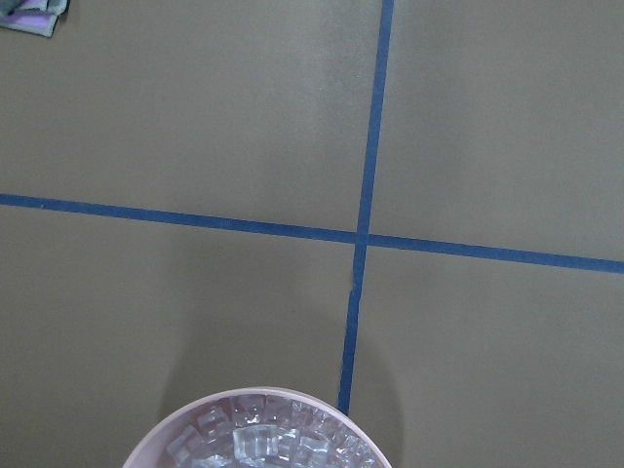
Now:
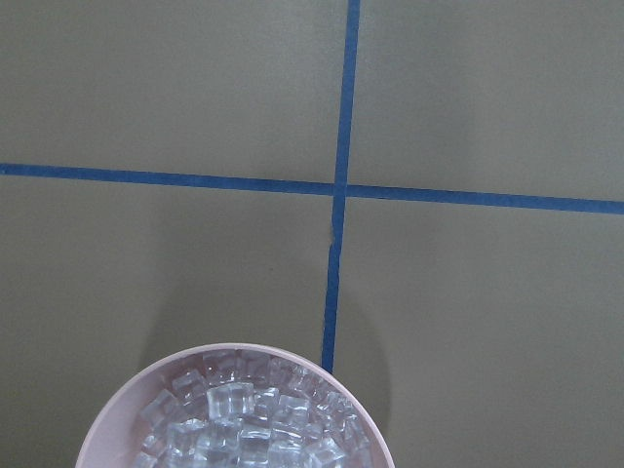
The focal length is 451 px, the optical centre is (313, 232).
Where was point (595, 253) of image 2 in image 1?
[601, 309]
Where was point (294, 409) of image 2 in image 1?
[315, 451]
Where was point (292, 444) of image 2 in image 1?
out of view
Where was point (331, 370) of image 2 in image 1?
[347, 410]
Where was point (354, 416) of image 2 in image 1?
[371, 461]
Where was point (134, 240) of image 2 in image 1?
[163, 277]
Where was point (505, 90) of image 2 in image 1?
[520, 152]
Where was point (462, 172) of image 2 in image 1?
[477, 227]
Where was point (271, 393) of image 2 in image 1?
[292, 434]
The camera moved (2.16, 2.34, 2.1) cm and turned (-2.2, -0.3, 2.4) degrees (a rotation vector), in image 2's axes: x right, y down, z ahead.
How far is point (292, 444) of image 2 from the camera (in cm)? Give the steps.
In image 1: out of view, so can't triangulate
Estimated depth ≈ 30.6 cm
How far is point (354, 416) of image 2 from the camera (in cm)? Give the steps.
In image 1: (371, 461)
Lens distortion: small
With the camera's turn undone = (371, 461) rotated by (2.2, 0.3, -2.4) degrees = (381, 437)
Disparity in x = 381 - 354 = 27 px
Pixels from centre = 381 - 313 = 68 px
Depth = (focal length · move right - pixels from centre · move ahead) / disparity = (451 · 2.16 - 68 · 2.1) / 27 = (974.16 - 142.8) / 27 = 831.36 / 27 = 30.8 cm
